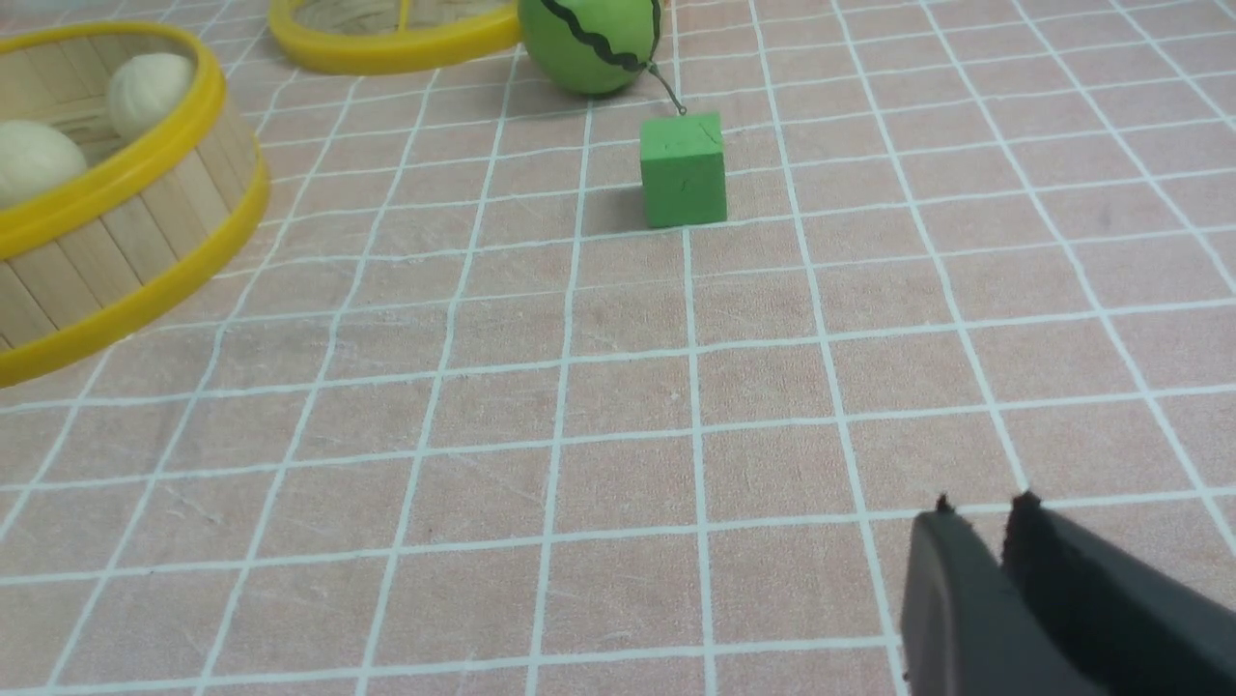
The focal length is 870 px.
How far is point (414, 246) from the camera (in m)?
0.417
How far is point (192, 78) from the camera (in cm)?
44.4
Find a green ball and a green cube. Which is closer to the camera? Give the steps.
Green ball: pixel (591, 43), depth ≈ 45.1 cm
Green cube: pixel (682, 168), depth ≈ 37.9 cm
Depths: 37.9 < 45.1
Closer to the camera: green cube
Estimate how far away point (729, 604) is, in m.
0.257
